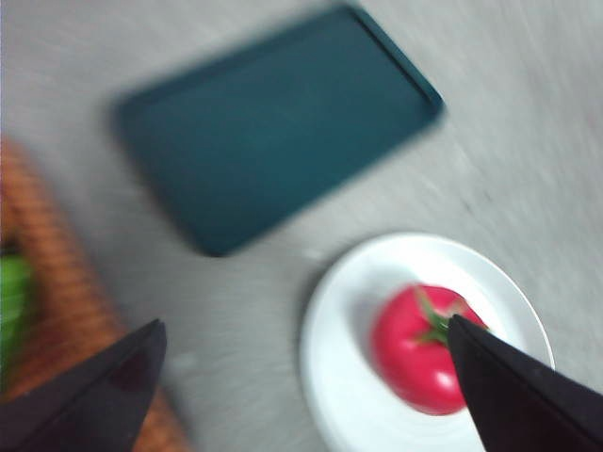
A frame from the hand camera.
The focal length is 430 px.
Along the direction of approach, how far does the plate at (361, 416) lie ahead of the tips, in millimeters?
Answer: Still 131 millimeters.
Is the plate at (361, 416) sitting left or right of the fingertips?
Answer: Right for the plate at (361, 416).
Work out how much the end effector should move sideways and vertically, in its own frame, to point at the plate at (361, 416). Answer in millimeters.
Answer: Shift 36 millimeters to the right and 160 millimeters down.
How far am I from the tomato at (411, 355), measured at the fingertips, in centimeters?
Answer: My estimate: 16.7 centimeters.
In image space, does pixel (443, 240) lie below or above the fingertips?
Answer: Pixel (443, 240) appears above the fingertips in the 2D image.
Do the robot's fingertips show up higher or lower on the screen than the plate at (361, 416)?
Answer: The robot's fingertips are higher in the picture.
